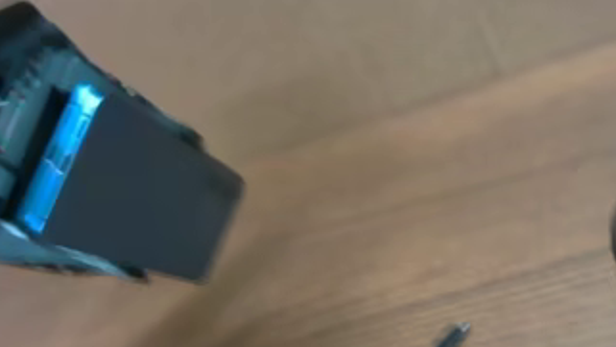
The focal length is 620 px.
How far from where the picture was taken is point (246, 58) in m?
0.729

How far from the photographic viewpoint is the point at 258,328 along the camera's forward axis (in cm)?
54.8

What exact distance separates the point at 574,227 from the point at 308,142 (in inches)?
15.63

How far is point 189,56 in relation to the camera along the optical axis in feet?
2.473

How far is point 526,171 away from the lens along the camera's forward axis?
1.643ft

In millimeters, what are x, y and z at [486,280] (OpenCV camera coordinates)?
(130, 78, 436)

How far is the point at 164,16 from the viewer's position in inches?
28.77

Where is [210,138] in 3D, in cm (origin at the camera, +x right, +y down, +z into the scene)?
(-12.1, -4.2, 82.5)

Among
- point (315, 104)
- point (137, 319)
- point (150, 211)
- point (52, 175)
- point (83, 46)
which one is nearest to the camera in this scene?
point (52, 175)

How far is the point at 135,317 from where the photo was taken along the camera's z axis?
68.5 cm

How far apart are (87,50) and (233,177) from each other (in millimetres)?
467

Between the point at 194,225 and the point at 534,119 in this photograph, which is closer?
the point at 194,225

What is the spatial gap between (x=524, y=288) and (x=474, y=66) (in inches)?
11.73

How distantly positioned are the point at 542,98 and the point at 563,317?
0.256 metres

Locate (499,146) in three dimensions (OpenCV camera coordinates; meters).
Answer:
(0.172, -0.024, 0.546)

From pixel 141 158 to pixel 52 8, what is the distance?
52.5 centimetres

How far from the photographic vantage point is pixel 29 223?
0.297m

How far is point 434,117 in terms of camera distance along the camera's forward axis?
25.49 inches

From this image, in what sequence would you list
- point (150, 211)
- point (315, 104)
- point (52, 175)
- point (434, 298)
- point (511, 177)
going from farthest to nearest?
point (315, 104)
point (511, 177)
point (434, 298)
point (150, 211)
point (52, 175)

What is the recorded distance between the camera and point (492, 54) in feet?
2.045

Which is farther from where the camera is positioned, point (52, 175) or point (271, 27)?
point (271, 27)

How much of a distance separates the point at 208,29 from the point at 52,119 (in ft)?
1.247
